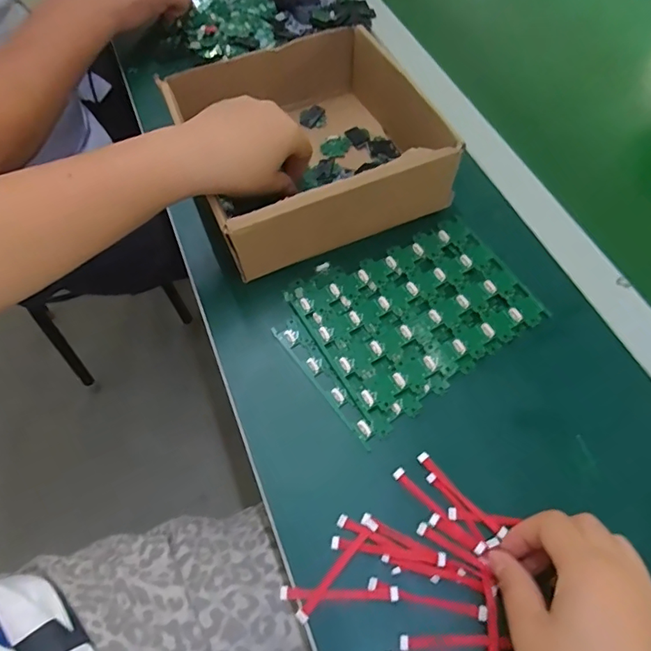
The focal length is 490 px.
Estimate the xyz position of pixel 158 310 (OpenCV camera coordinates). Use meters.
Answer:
(-0.419, -0.038, 1.234)

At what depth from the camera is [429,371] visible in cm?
37.4

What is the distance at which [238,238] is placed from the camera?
37.2 cm

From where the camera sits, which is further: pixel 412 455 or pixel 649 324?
pixel 649 324

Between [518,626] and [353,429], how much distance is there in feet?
0.501

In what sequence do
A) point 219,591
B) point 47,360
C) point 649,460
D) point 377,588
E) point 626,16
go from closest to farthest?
point 377,588
point 649,460
point 219,591
point 626,16
point 47,360

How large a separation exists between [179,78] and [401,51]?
0.278 meters

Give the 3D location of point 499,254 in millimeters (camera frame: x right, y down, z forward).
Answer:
(152, -62, 429)

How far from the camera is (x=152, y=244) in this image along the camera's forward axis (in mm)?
681

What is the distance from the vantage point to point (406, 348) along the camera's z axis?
1.259ft

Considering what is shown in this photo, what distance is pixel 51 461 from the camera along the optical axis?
1.123 metres

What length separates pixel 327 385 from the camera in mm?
374

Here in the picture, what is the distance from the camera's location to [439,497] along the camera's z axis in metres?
0.331

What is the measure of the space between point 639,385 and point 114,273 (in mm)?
679

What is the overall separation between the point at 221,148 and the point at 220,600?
34.6 cm

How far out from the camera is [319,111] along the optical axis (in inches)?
20.20

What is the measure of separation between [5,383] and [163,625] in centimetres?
96.4

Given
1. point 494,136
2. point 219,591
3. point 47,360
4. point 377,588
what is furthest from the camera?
point 47,360

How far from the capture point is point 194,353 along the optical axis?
1149 mm

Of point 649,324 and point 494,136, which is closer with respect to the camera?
point 649,324

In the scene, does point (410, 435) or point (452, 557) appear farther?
point (410, 435)

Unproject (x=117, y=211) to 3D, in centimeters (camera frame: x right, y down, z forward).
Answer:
(-14.6, -8.0, 34.6)

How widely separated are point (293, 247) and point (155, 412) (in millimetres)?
855
